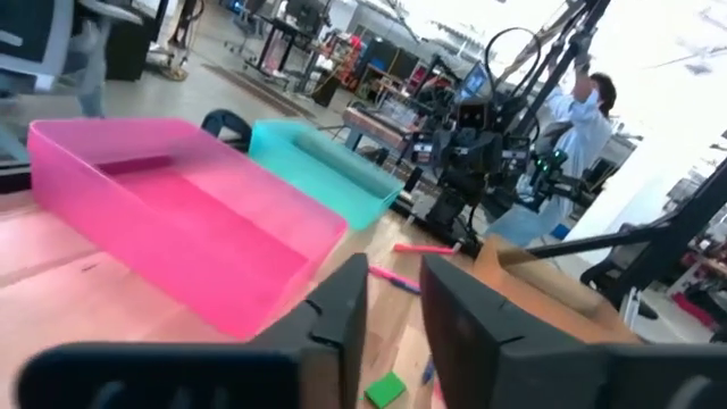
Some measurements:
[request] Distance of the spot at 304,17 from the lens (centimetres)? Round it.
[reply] 435
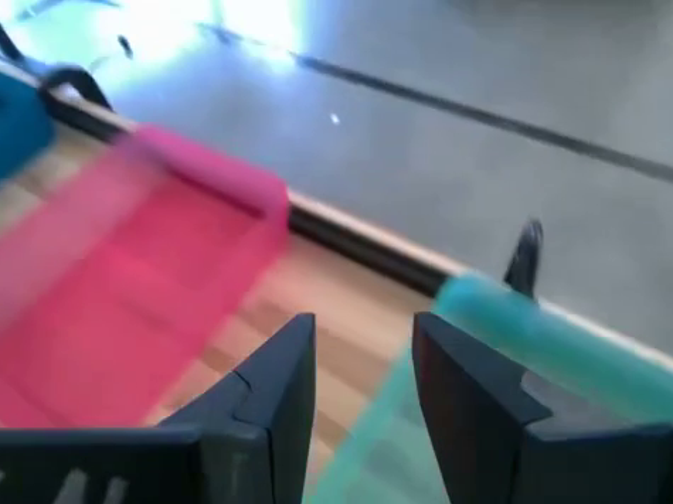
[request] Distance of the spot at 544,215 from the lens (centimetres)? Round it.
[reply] 158
